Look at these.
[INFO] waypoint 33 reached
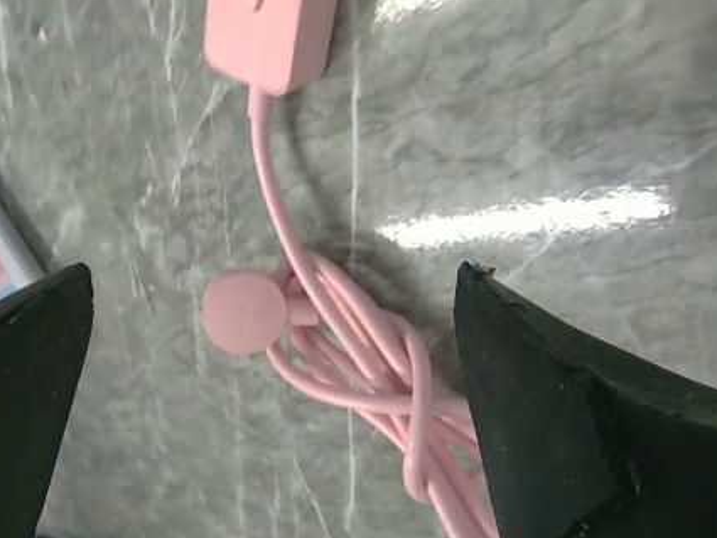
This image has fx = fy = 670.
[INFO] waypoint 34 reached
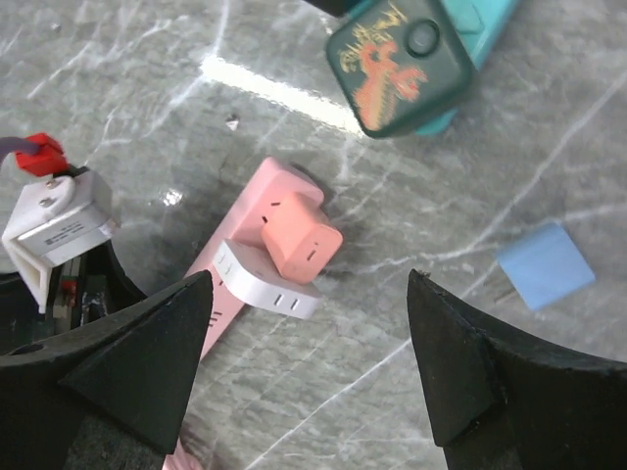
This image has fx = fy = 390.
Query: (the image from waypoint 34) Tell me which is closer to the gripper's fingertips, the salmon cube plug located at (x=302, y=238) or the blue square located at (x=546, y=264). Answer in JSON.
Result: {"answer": "salmon cube plug"}
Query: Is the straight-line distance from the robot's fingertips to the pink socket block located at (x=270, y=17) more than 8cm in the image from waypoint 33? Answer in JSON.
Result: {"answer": true}
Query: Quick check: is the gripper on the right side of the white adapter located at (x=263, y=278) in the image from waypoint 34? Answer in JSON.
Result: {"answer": true}
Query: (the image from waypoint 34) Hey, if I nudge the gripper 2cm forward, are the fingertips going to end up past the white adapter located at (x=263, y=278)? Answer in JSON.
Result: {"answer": false}
